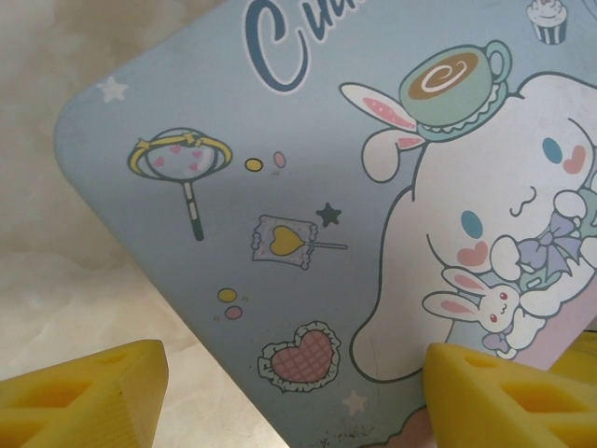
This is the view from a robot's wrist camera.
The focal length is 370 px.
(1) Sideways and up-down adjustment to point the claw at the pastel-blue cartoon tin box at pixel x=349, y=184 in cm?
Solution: 1.3 centimeters right, 4.1 centimeters up
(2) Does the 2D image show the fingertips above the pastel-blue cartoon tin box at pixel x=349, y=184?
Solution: no
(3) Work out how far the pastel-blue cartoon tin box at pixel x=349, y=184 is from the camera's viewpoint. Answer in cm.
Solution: about 9.2 centimeters
